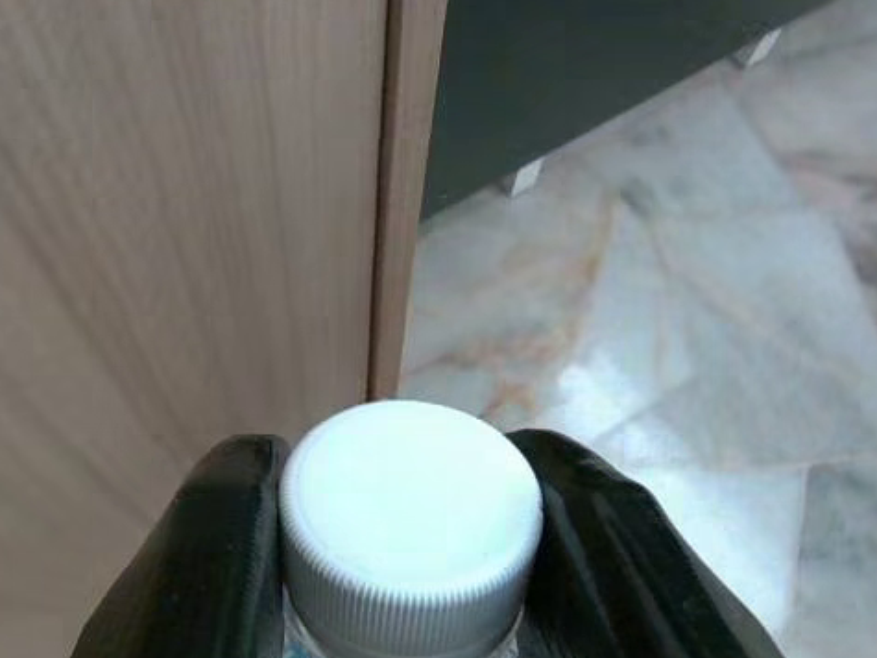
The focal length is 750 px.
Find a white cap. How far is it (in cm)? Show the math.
Location: (408, 501)
Edge pixels: (285, 540), (536, 540)
Size in pixels = 536 − 285 = 251 px
Real size ≈ 2.6 cm
Distance = focal length × real size ÷ size in pixels = 750 × 2.6 ÷ 251 = 7.8 cm
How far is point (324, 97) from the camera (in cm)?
22.7
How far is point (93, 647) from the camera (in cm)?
6.3
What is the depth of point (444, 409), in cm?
9.1
